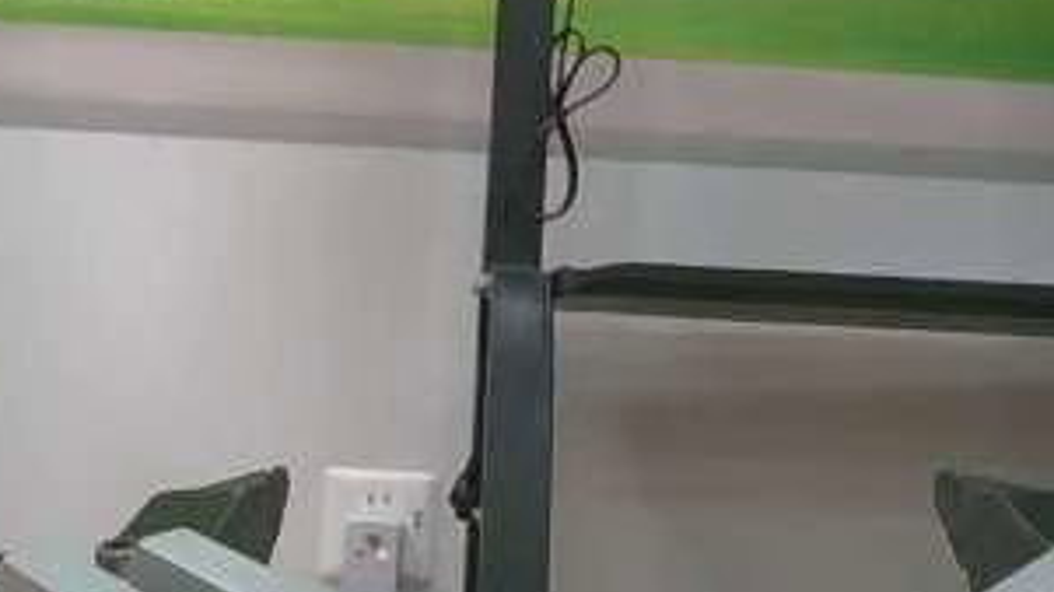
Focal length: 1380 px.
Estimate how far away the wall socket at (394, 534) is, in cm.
106.0
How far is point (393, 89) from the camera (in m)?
1.099
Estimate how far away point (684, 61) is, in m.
1.121
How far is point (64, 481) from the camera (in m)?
1.045
